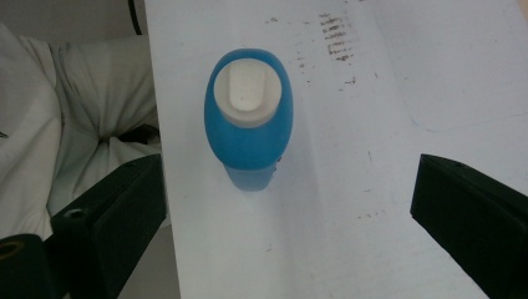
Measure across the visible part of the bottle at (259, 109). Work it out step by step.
True size ≈ 5.2 cm
Opposite edges: (204, 109), (293, 109)
Size in the image = 293 − 204 = 89 px
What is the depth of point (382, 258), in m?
0.294
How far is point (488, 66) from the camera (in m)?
0.350
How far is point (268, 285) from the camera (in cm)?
28.5
